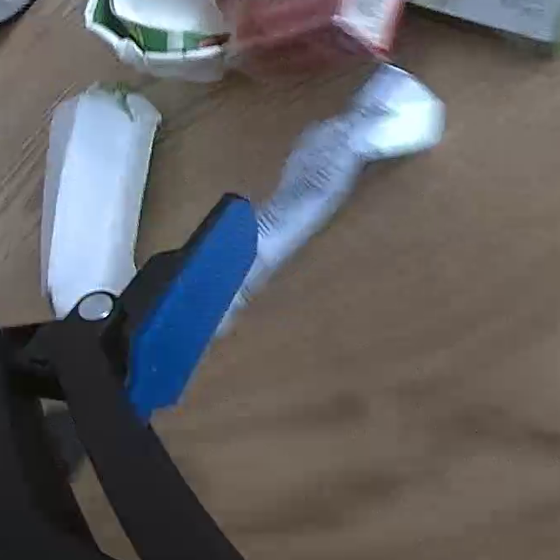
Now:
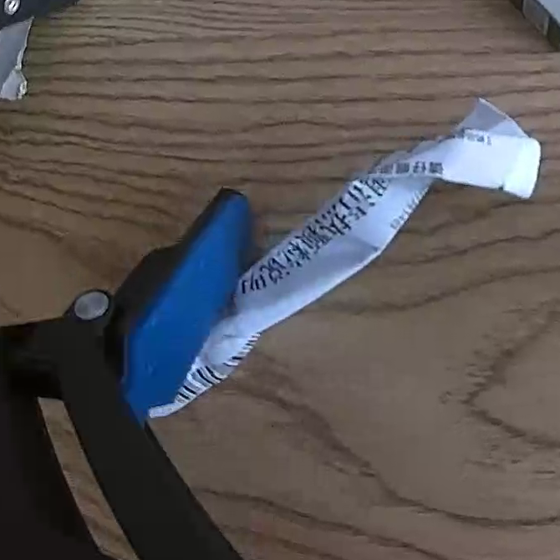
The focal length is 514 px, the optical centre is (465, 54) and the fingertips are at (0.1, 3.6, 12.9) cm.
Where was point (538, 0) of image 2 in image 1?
[515, 32]
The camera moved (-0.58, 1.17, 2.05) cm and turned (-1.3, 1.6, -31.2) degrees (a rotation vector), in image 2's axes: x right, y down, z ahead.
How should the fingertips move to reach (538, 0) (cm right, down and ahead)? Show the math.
Same point in image 1: (515, 32)
Lens distortion: small
Without the rotation = (515, 32) rotated by (1.3, -1.6, 31.2) degrees = (509, 46)
Disparity in y = 46 - 0 = 46 px
Pixels from centre = 46 - 54 = -8 px
Depth = (focal length · move down - pixels from centre · move ahead) / disparity = (514 · 1.17 - (-8) · 2.05) / 46 = (601.38 - (-16.4)) / 46 = 617.78 / 46 = 13.4 cm
Right of the camera = (x - centre x) · depth / focal length = (538 - 465) · 13.4 / 514 = 1.9 cm
Down from the camera = (y - centre y) · depth / focal length = (0 - 54) · 13.4 / 514 = -1.4 cm
Offset = (right, down, depth) - fingertips = (1.9, -1.4, 13.4) - (0.1, 3.6, 12.9) = (1.8, -5.0, 0.5) cm
Between the fingers? no
